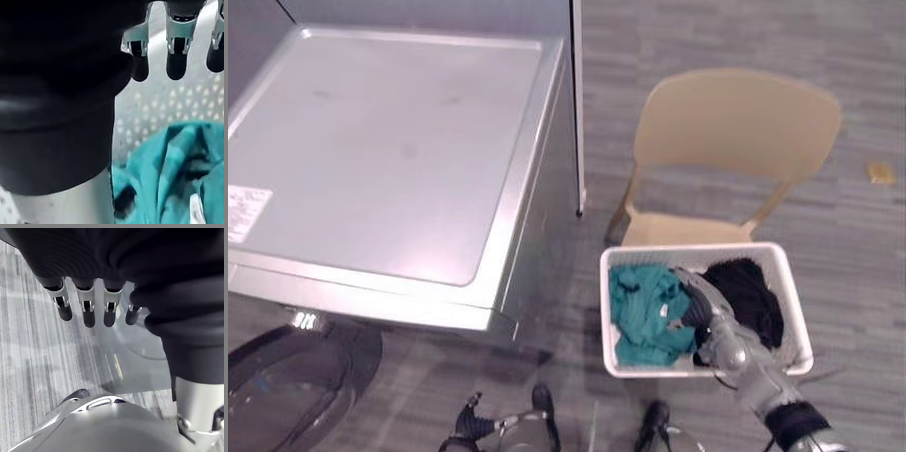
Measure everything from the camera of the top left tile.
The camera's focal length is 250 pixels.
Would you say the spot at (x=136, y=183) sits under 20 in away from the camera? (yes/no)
yes
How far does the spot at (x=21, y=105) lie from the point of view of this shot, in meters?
0.049 m
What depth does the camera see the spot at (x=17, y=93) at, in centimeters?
4.9 cm
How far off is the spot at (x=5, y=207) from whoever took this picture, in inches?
8.7 in
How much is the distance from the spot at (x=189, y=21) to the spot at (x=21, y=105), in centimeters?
10.4 cm
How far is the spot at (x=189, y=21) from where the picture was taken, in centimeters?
12.5 cm
